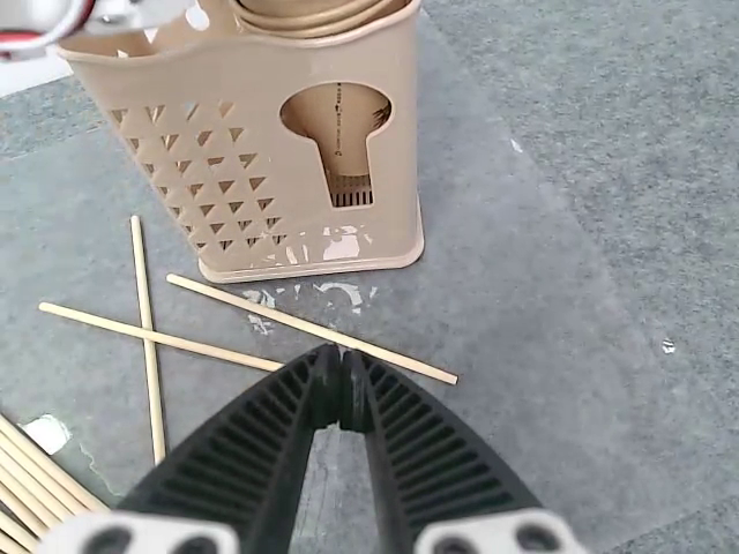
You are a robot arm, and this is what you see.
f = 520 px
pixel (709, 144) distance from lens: 356mm.
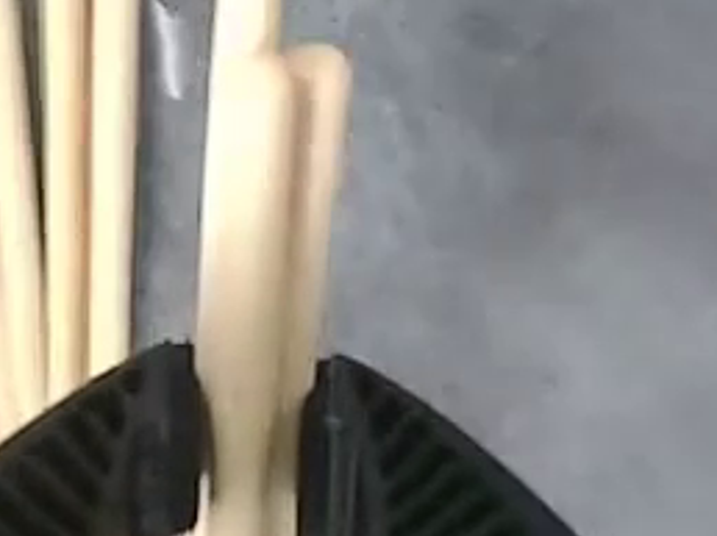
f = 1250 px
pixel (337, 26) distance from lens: 160mm.
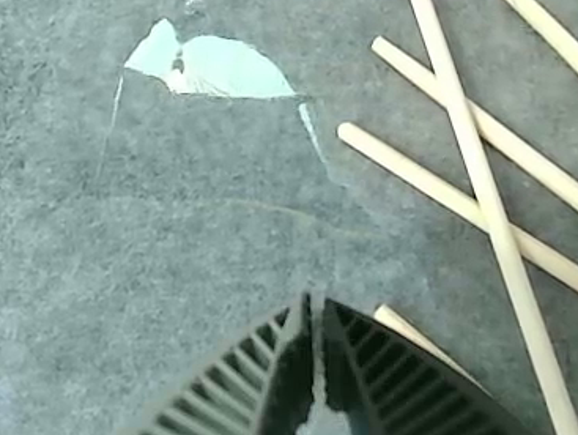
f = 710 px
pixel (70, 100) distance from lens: 212mm.
